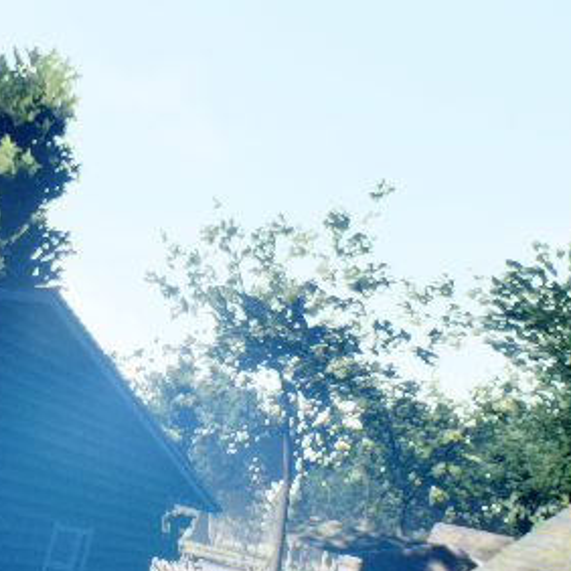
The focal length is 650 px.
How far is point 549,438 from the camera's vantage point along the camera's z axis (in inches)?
1924

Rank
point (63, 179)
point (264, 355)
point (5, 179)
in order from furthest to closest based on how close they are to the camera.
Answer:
point (264, 355) → point (63, 179) → point (5, 179)

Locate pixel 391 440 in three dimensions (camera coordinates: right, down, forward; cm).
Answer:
(1011, 1583, 6775)

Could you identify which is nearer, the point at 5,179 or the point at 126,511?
the point at 126,511

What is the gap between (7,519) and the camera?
8511 mm

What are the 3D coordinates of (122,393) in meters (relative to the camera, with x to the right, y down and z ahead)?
(-2.69, 1.77, 10.20)

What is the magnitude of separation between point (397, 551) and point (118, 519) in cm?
3616

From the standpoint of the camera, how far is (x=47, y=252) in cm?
2296

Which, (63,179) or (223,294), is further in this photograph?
(223,294)

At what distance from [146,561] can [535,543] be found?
670cm

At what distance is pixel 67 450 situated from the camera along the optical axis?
971 cm

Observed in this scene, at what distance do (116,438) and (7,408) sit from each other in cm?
270

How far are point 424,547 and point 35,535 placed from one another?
125 feet

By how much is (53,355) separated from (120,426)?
2.20 metres

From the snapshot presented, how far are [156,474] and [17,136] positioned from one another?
16769mm

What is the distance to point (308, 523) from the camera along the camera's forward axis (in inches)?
1932

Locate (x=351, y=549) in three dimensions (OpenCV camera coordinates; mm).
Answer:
(4229, 18088, 44429)

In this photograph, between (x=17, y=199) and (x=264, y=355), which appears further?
(x=264, y=355)

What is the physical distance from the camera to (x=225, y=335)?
41.2 meters

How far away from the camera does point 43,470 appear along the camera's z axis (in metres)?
9.20

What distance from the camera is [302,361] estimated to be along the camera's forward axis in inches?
1393

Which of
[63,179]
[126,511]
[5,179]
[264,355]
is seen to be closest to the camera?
[126,511]

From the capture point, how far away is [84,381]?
397 inches
